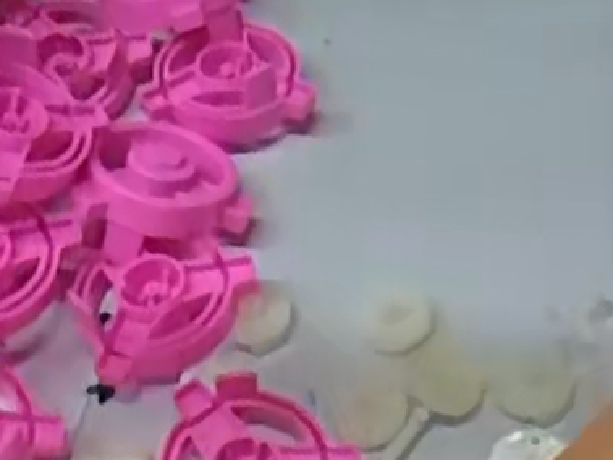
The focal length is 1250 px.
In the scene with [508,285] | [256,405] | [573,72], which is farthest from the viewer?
[573,72]

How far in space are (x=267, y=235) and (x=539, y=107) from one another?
105 mm

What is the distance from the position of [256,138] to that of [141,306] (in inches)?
3.02

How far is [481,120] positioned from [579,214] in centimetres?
4.9

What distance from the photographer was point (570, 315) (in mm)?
380

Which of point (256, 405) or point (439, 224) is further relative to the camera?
point (439, 224)

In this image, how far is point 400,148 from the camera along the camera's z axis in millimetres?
422

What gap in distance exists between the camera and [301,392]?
14.44 inches

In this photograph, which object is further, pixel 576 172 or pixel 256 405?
pixel 576 172

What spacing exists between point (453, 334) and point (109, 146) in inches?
4.90

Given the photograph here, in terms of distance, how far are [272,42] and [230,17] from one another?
1.7 cm

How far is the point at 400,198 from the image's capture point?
0.411m

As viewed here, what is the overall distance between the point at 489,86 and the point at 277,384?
0.444ft

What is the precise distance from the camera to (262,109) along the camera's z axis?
40.2 cm

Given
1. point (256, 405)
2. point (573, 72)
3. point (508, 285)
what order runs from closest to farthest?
point (256, 405)
point (508, 285)
point (573, 72)

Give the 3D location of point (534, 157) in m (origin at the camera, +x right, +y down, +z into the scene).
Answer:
(0.076, -0.024, 0.418)

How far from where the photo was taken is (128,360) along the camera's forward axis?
36.1 cm

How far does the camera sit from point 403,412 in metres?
0.360

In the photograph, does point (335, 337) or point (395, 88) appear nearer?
point (335, 337)

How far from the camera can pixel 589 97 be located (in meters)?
0.426

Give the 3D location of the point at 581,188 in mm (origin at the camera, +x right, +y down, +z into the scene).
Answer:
(89, -13, 409)

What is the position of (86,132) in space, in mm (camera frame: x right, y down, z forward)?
(-68, -30, 383)

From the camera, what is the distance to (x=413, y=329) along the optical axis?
1.235ft
